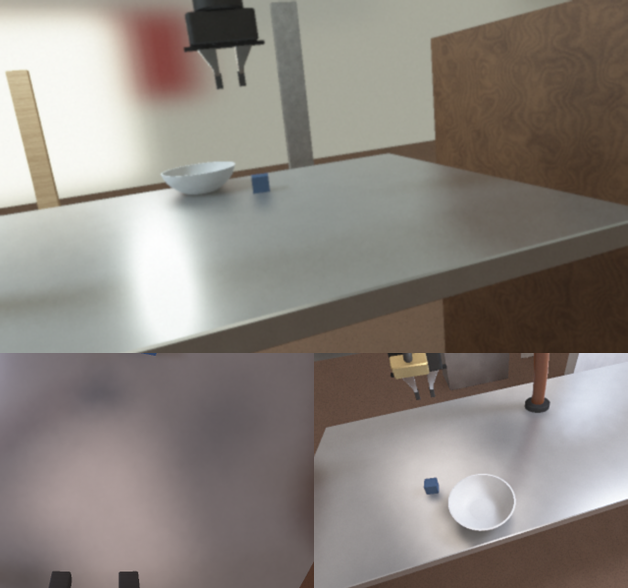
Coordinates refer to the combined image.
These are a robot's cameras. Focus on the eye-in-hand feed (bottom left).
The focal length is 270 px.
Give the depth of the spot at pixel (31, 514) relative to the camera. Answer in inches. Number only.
12.7
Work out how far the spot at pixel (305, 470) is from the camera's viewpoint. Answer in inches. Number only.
14.4
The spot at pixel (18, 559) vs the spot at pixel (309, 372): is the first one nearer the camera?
no
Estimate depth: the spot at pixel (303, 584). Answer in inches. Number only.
69.2
